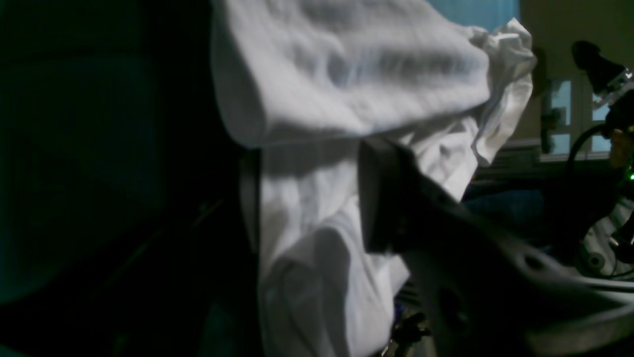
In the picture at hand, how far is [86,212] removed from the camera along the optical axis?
7.2 centimetres

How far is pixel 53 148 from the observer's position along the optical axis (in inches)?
2.58

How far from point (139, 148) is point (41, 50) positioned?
3.0 centimetres

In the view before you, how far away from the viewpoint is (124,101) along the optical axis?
76 mm

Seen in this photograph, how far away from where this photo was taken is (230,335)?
0.356 ft

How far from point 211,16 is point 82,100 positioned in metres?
0.047

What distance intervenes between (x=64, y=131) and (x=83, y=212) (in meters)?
0.022

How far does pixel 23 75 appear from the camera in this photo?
0.060m

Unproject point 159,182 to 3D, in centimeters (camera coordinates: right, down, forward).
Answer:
(-5.2, 0.0, 8.5)

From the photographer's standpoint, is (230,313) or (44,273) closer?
(44,273)

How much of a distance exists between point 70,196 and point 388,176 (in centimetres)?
8.6

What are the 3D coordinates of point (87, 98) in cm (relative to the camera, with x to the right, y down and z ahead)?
(-6.2, -2.2, 7.0)

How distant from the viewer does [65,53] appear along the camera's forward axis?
0.215 feet

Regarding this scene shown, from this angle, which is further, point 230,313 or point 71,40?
point 230,313

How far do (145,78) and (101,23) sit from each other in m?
0.016

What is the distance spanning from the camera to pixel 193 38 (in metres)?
0.089

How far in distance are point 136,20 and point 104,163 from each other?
0.042 m

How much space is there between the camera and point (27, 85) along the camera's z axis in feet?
0.200

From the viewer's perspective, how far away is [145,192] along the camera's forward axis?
3.24 inches

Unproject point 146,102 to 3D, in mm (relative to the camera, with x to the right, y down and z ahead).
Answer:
(-53, -24, 81)
